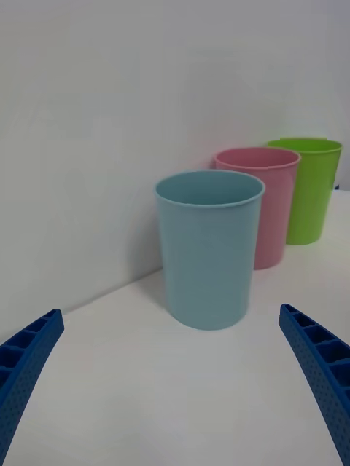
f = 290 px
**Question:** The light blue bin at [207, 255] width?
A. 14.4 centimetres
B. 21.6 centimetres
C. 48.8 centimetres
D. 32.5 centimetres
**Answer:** A. 14.4 centimetres

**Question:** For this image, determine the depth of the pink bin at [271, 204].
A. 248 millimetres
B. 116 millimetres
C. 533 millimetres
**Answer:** C. 533 millimetres

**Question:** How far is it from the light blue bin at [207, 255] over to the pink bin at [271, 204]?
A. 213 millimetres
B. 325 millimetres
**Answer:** A. 213 millimetres

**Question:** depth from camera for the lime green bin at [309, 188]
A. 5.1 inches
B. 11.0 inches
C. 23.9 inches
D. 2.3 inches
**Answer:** C. 23.9 inches

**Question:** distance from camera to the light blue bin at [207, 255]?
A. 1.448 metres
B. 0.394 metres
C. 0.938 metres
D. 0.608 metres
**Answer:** B. 0.394 metres

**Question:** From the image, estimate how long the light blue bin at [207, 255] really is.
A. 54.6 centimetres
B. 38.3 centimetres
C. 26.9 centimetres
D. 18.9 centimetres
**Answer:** C. 26.9 centimetres

